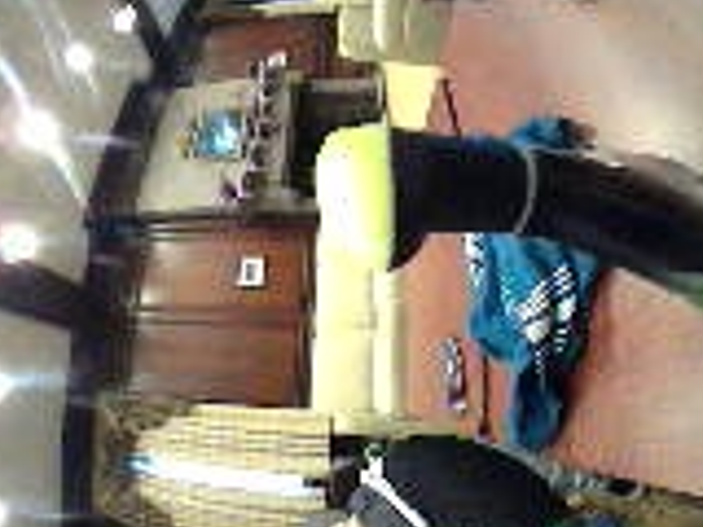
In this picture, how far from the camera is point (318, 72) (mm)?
4529 millimeters
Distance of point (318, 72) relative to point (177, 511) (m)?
6.087 meters
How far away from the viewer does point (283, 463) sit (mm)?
3221 millimeters
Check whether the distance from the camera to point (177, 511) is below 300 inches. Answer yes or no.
yes
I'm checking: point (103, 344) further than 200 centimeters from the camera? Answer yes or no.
yes
